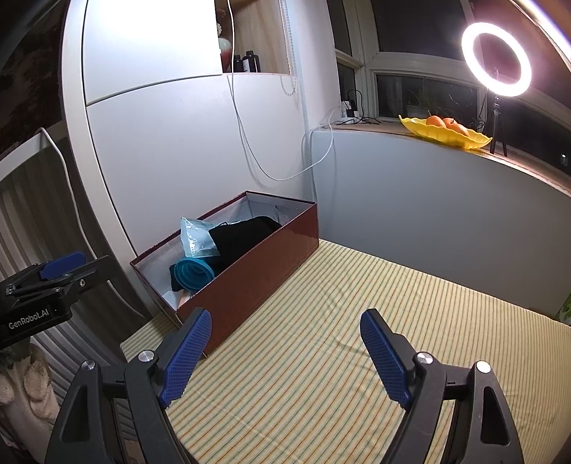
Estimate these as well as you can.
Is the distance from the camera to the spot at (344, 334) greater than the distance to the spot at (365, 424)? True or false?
true
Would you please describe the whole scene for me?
Black gripper parts with blue pads reach into view over a large, mostly empty surface with thin stripes. An open reddish-brown box holding dark fabric, a blue plastic packet and a teal rolled item sits against a white curved panel. Behind it are dark windows, a glowing ring lamp and a yellow dish of orange-coloured round items on a ledge.
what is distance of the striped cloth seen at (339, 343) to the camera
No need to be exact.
11 inches
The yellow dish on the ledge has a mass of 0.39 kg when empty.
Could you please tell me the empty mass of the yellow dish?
0.39 kg
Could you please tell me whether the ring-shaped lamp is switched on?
Yes, the ring-shaped lamp is switched on and glowing bright white.
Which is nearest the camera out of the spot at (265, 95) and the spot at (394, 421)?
the spot at (394, 421)
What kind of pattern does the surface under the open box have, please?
Thin stripes on a pale background
